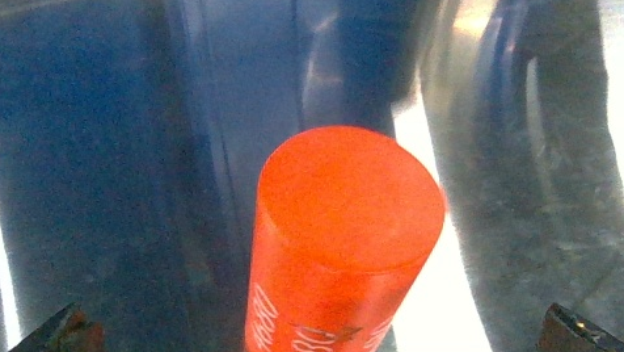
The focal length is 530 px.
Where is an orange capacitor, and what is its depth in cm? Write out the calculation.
Position in the image: (341, 259)
Edges: (255, 218), (401, 300)
Span in the image = sqrt((401 - 255)^2 + (300 - 218)^2) = 167 px
Actual span ≈ 4.2 cm
Distance from the camera = focal length * actual span / span in the image = 530 * 4.2 / 167 = 13.3 cm
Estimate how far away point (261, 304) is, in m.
0.149
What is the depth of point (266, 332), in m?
0.160
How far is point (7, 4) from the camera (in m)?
0.340
